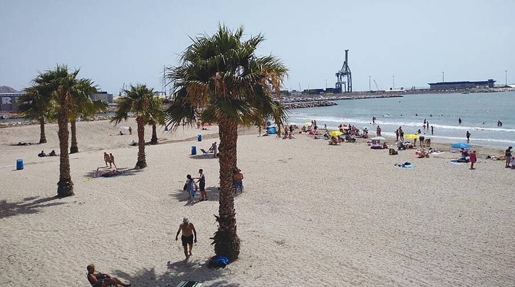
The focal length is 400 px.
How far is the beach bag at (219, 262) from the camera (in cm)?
793.4
